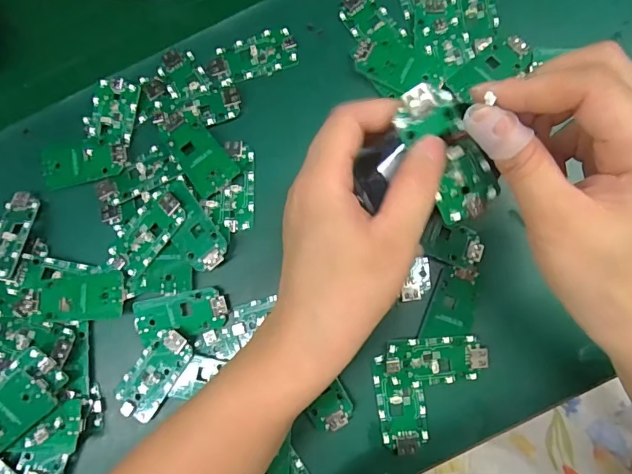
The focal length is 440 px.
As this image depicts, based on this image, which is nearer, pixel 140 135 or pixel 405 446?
pixel 405 446

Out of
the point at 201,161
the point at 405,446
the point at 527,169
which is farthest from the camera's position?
the point at 201,161

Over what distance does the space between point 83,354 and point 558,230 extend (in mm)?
301

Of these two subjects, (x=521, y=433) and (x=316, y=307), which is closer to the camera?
(x=316, y=307)

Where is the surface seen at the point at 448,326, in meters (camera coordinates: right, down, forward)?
(0.087, 0.059, 0.282)

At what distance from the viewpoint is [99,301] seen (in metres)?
0.300

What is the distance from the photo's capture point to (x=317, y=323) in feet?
0.575

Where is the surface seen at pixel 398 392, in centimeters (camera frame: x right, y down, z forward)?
(5.4, 10.1, 28.1)

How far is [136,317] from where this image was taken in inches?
11.89

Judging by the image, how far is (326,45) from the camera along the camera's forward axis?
318mm

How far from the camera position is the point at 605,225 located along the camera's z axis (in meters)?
0.160

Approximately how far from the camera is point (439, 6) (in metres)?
0.307

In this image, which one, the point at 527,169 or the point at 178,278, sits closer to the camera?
the point at 527,169

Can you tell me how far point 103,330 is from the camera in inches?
12.22

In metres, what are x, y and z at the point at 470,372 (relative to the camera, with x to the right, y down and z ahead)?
(0.101, 0.088, 0.279)

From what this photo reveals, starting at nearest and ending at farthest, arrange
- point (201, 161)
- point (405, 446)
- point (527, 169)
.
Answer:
point (527, 169), point (405, 446), point (201, 161)

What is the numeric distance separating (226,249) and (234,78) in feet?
0.412

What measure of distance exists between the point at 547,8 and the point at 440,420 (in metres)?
0.298

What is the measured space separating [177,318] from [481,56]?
276 mm

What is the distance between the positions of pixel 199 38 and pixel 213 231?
0.484 ft

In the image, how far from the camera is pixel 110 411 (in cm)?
30.5

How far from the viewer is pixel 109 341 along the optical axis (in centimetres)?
30.6

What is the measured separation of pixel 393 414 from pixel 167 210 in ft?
0.657
